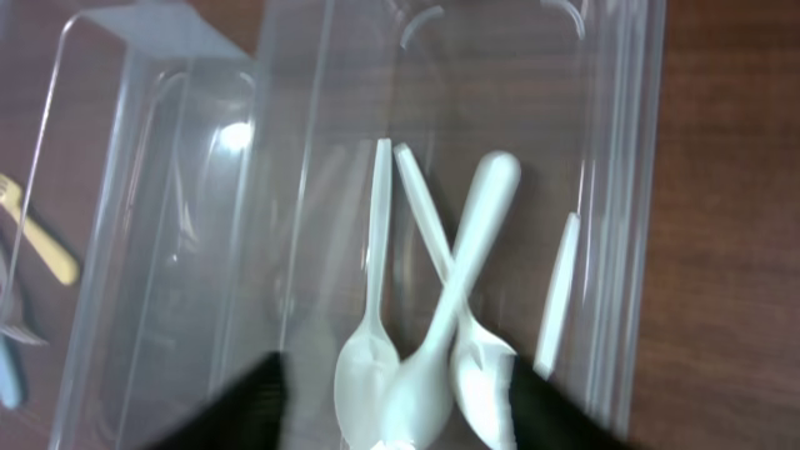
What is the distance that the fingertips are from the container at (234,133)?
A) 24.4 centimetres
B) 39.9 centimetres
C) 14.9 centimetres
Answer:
A
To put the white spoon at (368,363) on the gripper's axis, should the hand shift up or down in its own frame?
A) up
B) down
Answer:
B
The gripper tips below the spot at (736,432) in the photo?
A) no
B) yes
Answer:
A
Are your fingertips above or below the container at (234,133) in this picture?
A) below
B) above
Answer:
A
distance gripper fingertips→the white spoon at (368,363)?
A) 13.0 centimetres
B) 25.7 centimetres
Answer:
A
